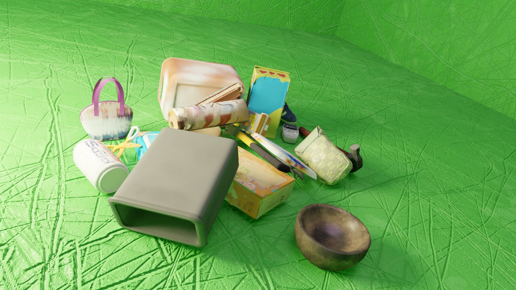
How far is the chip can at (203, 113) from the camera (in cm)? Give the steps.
Edge pixels: (167, 120), (248, 109)
Physical size across the line of sight ≈ 23.1 cm
Size in pixels = √((248 - 167)² + (120 - 109)²) = 82 px
Focal length ≈ 370 px
Depth = focal length × physical size / size in pixels = 370 × 23.1 / 82 = 104.2 cm
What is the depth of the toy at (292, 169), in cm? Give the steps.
Edge pixels: (276, 156), (304, 175)
Physical size across the line of sight ≈ 9.9 cm
Size in pixels = √((304 - 276)² + (175 - 156)²) = 34 px
Depth = focal length × physical size / size in pixels = 370 × 9.9 / 34 = 107.7 cm
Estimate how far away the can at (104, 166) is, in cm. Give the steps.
Edge pixels: (77, 143), (120, 186)
Physical size across the line of sight ≈ 13.8 cm
Size in pixels = √((120 - 77)² + (186 - 143)²) = 61 px
Depth = focal length × physical size / size in pixels = 370 × 13.8 / 61 = 83.7 cm
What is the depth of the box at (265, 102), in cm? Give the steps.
Edge pixels: (281, 70), (266, 137)
Physical size across the line of sight ≈ 22.8 cm
Size in pixels = √((281 - 266)² + (137 - 70)²) = 69 px
Depth = focal length × physical size / size in pixels = 370 × 22.8 / 69 = 122.3 cm
